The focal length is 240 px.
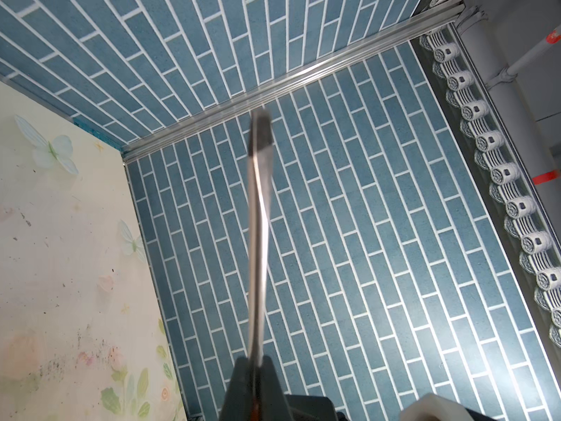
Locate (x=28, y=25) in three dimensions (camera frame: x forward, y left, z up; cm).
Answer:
(33.5, 38.0, 26.2)

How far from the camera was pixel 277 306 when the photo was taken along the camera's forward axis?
606 mm

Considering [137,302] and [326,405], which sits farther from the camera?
[137,302]

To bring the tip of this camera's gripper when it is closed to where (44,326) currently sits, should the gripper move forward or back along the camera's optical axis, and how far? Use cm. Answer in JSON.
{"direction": "forward", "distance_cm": 19.4}

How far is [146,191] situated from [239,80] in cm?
39.5

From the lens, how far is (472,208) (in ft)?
2.019

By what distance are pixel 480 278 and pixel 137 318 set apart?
0.781 metres

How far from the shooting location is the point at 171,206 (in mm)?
660

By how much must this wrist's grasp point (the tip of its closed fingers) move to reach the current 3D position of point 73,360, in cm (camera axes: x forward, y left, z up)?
(21.5, 30.2, -15.3)

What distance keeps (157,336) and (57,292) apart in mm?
261

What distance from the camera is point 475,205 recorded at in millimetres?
616

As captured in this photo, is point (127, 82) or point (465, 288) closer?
point (127, 82)

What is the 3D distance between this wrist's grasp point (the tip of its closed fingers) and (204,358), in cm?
63.0

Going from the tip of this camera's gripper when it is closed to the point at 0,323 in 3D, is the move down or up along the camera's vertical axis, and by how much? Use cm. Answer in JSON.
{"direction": "down", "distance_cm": 6.8}

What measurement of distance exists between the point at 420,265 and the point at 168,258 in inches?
25.93

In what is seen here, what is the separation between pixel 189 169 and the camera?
0.674m

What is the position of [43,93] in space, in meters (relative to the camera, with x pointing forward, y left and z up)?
(0.427, 0.466, 0.217)

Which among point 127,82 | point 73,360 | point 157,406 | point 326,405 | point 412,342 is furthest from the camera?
point 412,342

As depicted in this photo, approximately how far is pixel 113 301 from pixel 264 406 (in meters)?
0.494

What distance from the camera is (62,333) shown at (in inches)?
11.92

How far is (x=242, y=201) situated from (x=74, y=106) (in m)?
0.427

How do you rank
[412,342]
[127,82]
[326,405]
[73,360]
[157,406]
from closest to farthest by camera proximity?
[326,405] < [73,360] < [157,406] < [127,82] < [412,342]

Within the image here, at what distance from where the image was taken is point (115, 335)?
1.294ft

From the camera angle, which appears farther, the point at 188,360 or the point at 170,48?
the point at 188,360

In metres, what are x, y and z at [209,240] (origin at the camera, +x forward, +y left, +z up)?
(0.640, 0.204, -0.081)

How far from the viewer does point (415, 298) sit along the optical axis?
593 mm

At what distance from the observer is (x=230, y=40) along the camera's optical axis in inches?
19.81
